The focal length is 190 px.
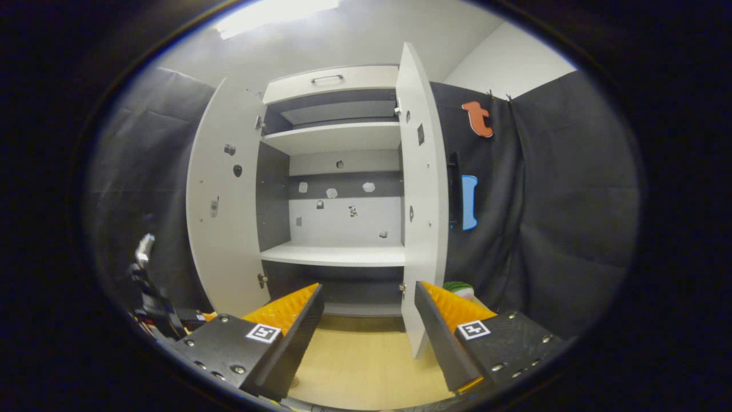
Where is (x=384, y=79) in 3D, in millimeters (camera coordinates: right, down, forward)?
(60, -510, 472)

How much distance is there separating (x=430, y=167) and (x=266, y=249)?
24.06 inches

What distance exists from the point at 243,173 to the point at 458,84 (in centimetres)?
239.6

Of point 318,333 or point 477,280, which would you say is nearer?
point 318,333

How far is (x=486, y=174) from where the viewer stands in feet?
2.738

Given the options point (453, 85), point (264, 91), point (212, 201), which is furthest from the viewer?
point (453, 85)

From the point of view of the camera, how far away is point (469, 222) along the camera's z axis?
33.95 inches

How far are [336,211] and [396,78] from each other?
64.5cm

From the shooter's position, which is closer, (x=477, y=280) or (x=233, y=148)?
(x=233, y=148)

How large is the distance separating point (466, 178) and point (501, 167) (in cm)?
26.9

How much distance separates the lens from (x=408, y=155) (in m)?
0.403

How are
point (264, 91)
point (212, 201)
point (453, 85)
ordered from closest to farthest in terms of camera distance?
point (212, 201) < point (264, 91) < point (453, 85)

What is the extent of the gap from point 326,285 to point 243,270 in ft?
1.424

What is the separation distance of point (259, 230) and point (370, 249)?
1.333 feet

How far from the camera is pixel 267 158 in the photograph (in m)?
0.576

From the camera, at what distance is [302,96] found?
1.628 ft

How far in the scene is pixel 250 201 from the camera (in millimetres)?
482

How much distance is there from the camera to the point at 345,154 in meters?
0.744

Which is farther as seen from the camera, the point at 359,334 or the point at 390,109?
the point at 390,109

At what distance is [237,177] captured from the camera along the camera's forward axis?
408 millimetres

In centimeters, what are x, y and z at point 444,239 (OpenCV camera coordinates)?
(10.2, 4.3, 22.2)

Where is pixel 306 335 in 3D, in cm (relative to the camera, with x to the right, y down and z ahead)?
(-3.8, 8.8, 8.5)

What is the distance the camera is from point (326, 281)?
0.803 metres
